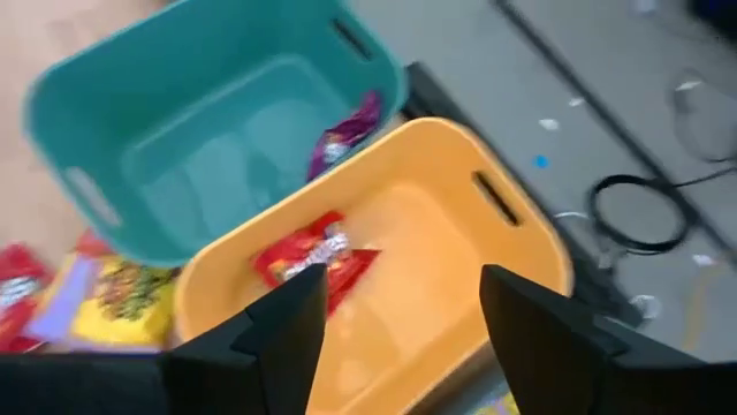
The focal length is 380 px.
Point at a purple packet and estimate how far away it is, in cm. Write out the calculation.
Location: (344, 131)
Endpoints: (307, 171), (381, 101)
Apparent size = √((381 - 307)² + (171 - 101)²) = 102 px
Real size ≈ 7.4 cm
Distance from the camera = focal length × real size / apparent size = 380 × 7.4 / 102 = 27.6 cm
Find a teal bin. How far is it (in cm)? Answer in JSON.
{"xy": [80, 98], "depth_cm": 23.2}
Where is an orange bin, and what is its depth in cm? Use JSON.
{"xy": [524, 249], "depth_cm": 24.7}
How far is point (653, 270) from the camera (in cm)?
126.1
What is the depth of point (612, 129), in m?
1.430
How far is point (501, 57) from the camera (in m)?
1.453
